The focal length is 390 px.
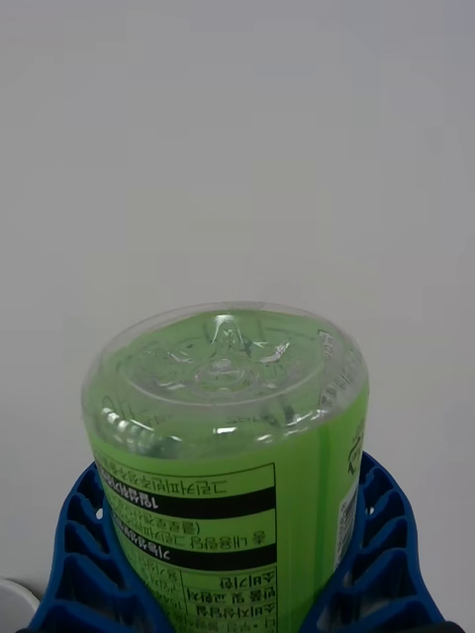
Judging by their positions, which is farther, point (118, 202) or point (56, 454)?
point (56, 454)

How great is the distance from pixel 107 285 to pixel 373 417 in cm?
19.8

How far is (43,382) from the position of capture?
281 millimetres

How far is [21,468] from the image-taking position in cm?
30.0

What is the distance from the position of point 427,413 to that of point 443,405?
11 mm

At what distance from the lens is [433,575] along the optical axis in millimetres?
293

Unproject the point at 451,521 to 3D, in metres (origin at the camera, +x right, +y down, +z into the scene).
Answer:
(0.155, 0.144, 0.273)

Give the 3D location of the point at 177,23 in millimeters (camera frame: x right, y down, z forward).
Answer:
(-33, -176, 228)

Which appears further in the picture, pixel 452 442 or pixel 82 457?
pixel 82 457

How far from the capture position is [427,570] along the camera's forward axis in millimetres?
291

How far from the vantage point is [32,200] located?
257 millimetres

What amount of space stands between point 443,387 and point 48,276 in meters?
0.270

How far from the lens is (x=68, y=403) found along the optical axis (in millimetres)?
284

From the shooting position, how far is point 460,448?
254mm

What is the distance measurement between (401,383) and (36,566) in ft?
1.123

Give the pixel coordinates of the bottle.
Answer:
(228, 444)

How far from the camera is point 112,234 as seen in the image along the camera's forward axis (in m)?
0.254
